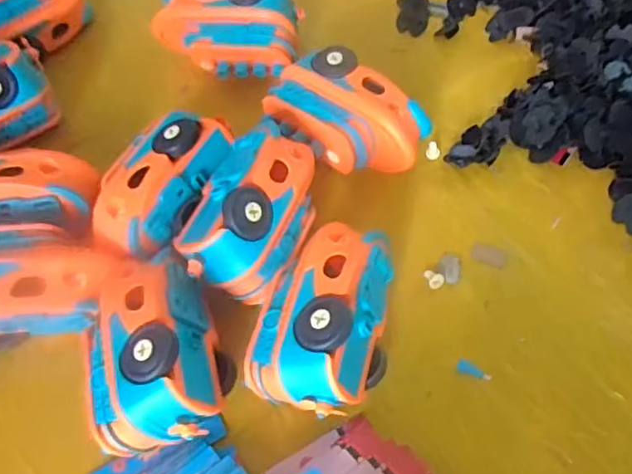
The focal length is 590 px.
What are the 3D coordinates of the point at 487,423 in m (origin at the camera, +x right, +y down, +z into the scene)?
(0.118, 0.128, 0.387)

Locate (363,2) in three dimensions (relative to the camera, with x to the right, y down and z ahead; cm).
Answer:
(5.3, -25.3, 65.5)

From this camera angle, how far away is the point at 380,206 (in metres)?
0.502

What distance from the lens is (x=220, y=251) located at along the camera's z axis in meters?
0.419

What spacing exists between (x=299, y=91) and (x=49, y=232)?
8.74 inches

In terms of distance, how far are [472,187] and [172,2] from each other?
33.8 centimetres

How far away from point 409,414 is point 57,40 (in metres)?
0.524

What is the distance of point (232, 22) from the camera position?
0.566 m

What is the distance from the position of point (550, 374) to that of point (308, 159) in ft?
0.805

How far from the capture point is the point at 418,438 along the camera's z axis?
386 mm

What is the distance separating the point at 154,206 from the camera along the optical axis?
0.452 metres

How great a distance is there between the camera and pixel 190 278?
430mm

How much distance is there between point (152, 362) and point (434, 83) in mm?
385

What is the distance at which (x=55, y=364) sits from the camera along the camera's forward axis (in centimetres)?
46.2

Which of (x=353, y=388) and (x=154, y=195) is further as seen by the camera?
(x=154, y=195)

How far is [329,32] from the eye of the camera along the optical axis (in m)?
0.632

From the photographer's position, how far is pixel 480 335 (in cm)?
42.9

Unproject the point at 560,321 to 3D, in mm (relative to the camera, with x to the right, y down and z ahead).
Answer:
(185, 64, 426)

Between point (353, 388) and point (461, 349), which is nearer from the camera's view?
point (353, 388)

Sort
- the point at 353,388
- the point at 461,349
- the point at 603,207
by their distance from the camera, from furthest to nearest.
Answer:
the point at 603,207 > the point at 461,349 > the point at 353,388

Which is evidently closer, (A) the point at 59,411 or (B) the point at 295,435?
(B) the point at 295,435

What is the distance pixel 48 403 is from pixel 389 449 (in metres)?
0.254

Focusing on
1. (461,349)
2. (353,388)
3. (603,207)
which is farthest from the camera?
(603,207)
